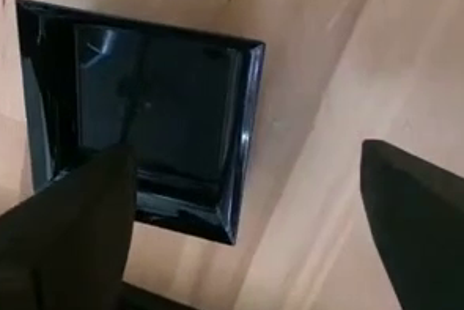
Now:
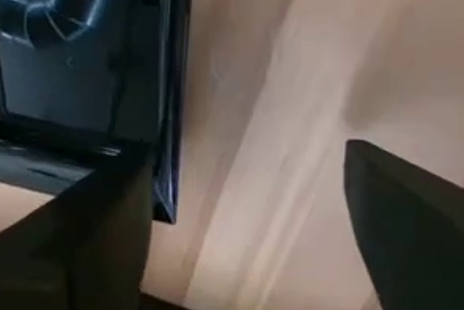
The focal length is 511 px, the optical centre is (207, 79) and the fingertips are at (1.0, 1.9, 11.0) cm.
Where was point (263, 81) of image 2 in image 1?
[312, 127]
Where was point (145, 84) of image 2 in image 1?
[212, 127]
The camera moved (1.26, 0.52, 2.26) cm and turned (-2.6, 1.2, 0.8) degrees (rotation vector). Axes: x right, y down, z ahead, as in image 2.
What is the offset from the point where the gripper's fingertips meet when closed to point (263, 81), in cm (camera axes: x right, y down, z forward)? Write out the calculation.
Match in image 1: (312, 127)
Lens distortion: small
With the camera's turn undone = (312, 127) rotated by (2.6, -1.2, -0.8) degrees = (301, 102)
Shift in x = 301 - 263 = 38 px
Pixels from centre = 301 - 207 = 94 px
Depth = (focal length * move right - pixels from centre * move ahead) / shift = (511 * 1.26 - 94 * 2.26) / 38 = (643.86 - 212.44) / 38 = 431.42 / 38 = 11.4 cm
Right of the camera = (x - centre x) * depth / focal length = (263 - 207) * 11.4 / 511 = 1.2 cm
Down from the camera = (y - centre y) * depth / focal length = (81 - 79) * 11.4 / 511 = 0.0 cm
Offset = (right, down, depth) - fingertips = (1.2, 0.0, 11.4) - (1.0, 1.9, 11.0) = (0.2, -1.9, 0.4) cm
Between the fingers? maybe
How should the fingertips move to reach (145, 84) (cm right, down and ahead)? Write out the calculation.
Match in image 1: (212, 127)
Lens distortion: small
With the camera's turn undone = (212, 127) rotated by (2.6, -1.2, -0.8) degrees = (202, 104)
Shift in x = 202 - 145 = 57 px
Pixels from centre = 202 - 207 = -5 px
Depth = (focal length * move right - pixels from centre * move ahead) / shift = (511 * 1.26 - (-5) * 2.26) / 57 = (643.86 - (-11.3)) / 57 = 655.16 / 57 = 11.5 cm
Right of the camera = (x - centre x) * depth / focal length = (145 - 207) * 11.5 / 511 = -1.4 cm
Down from the camera = (y - centre y) * depth / focal length = (84 - 79) * 11.5 / 511 = 0.1 cm
Offset = (right, down, depth) - fingertips = (-1.4, 0.1, 11.5) - (1.0, 1.9, 11.0) = (-2.4, -1.8, 0.5) cm
Between the fingers? maybe
